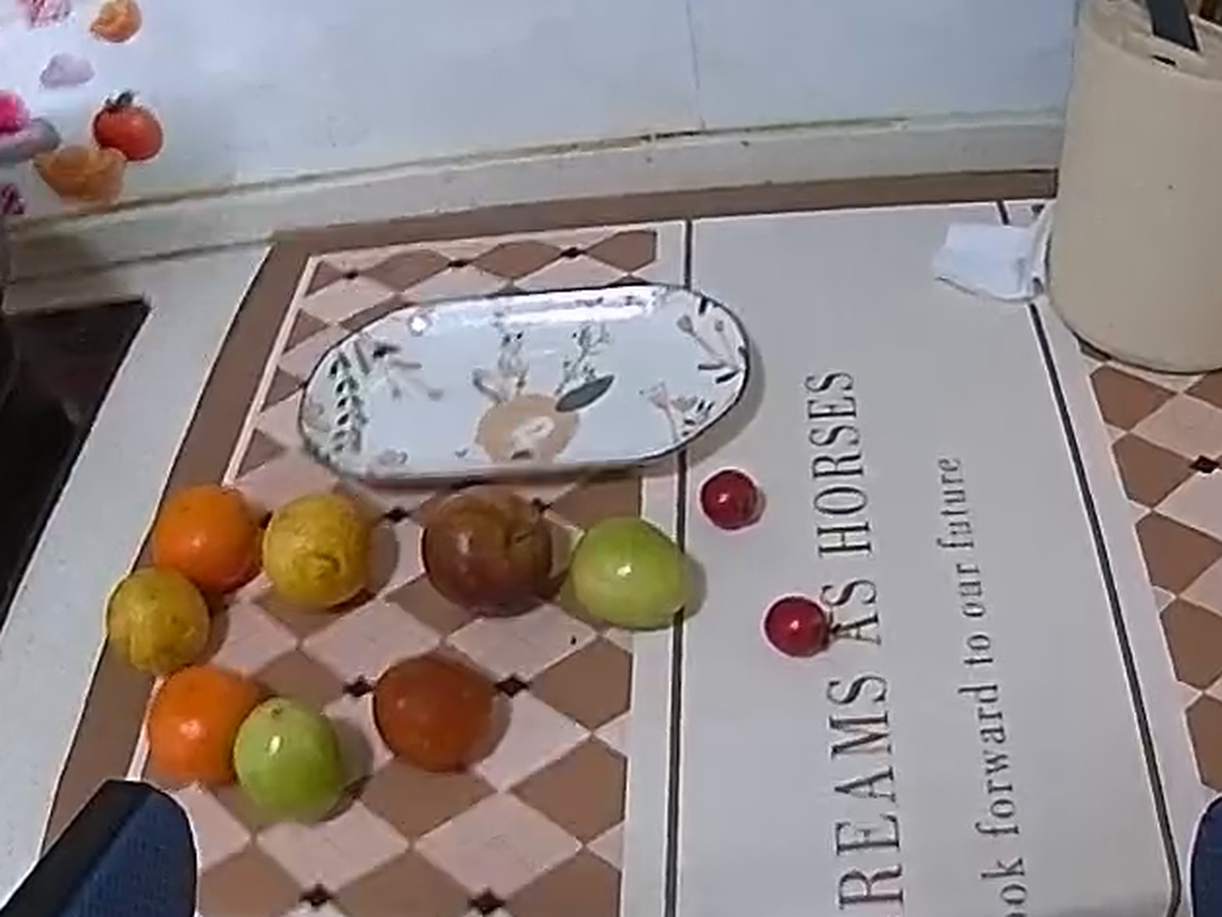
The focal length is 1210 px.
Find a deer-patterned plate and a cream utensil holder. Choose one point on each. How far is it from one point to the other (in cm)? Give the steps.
Deer-patterned plate: pixel (510, 384), depth ≈ 75.2 cm
Cream utensil holder: pixel (1182, 174), depth ≈ 61.4 cm
Gap in the image plane ≈ 40.0 cm
Depth gap = 75.2 − 61.4 = 13.8 cm
Distance = √(gap in the image plane² + depth gap²) = √(40.0² + 13.8²) = 42.3 cm
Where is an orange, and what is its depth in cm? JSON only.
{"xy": [197, 709], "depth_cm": 55.6}
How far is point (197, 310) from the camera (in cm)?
86.2
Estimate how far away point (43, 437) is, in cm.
77.3
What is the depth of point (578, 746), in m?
0.570
